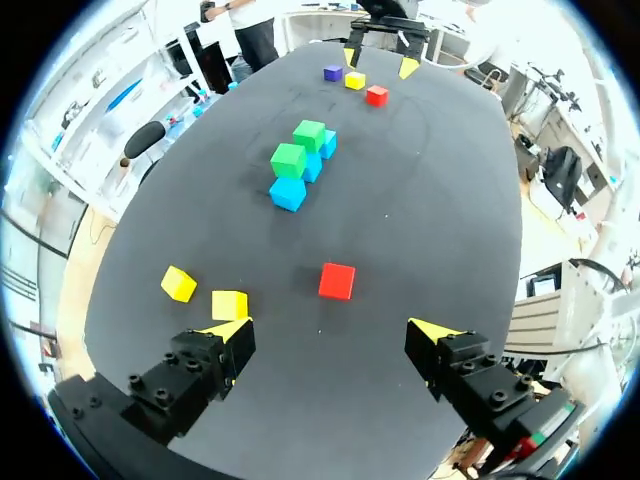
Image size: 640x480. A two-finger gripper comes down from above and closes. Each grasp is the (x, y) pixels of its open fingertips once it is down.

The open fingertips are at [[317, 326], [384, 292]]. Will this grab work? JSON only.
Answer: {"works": false, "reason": "slips"}

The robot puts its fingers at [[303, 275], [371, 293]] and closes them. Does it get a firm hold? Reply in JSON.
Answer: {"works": true}

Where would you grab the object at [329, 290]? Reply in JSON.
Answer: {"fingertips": [[312, 280], [361, 288]]}

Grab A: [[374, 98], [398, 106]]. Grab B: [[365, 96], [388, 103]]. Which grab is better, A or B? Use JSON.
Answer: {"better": "B", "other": "finger_hits_object"}

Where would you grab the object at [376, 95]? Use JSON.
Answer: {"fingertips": [[364, 95], [388, 104]]}

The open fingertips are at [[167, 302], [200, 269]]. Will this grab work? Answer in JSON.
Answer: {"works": true}

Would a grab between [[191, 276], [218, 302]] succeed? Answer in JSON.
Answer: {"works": false, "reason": "finger_hits_object"}

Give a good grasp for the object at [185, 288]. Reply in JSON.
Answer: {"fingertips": [[171, 262], [195, 312]]}

